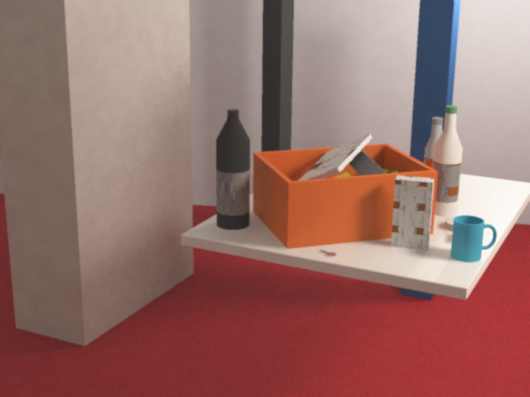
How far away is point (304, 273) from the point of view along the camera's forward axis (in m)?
3.927

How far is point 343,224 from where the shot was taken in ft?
6.968

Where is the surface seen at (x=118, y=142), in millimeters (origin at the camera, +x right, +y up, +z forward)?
(-557, 212, 3221)

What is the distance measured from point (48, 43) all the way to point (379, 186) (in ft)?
4.542

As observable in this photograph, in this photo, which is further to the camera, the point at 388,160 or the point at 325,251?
the point at 388,160

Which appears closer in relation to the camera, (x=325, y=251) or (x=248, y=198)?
(x=325, y=251)

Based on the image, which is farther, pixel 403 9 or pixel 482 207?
pixel 403 9

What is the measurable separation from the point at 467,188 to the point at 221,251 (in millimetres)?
874

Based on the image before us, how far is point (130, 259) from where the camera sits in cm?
341.4

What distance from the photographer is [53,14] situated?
2863 millimetres

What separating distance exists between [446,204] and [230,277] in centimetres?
170.4

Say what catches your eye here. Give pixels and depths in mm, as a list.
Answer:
- mug [469, 238]: 2007 mm
- bottle [233, 174]: 2178 mm

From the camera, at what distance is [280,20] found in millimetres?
3929

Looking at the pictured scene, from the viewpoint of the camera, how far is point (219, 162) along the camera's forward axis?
218.3cm

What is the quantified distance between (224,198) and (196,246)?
14.2 centimetres

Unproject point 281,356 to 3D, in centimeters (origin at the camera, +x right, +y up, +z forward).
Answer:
(6.0, -58.8, 316.7)

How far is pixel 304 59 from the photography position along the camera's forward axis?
4528mm

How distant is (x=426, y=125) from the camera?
3.451 m
